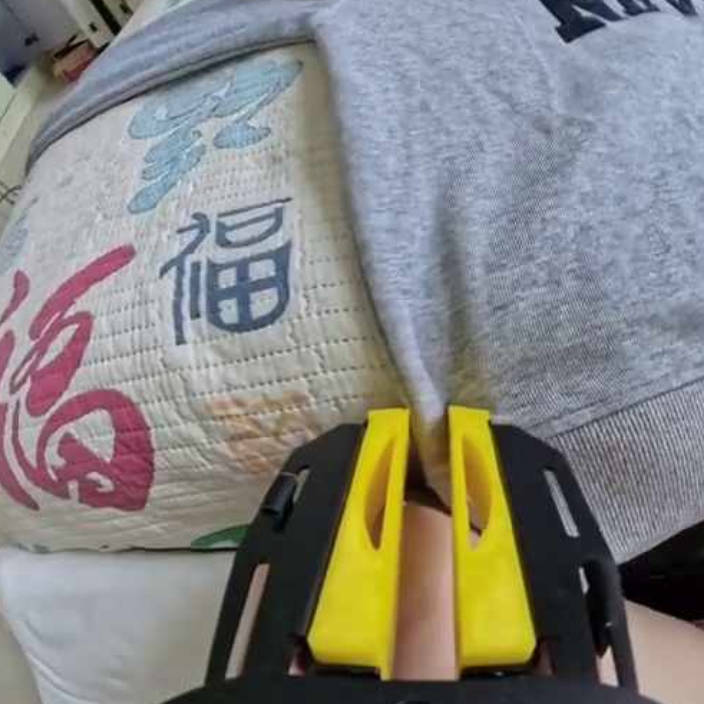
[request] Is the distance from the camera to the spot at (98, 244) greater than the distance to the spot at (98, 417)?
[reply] Yes
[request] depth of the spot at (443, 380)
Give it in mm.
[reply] 220 millimetres
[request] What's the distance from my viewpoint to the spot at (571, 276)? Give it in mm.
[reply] 208 millimetres
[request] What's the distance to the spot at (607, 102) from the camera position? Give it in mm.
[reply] 233 millimetres
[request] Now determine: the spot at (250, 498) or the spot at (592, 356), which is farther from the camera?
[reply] The spot at (250, 498)
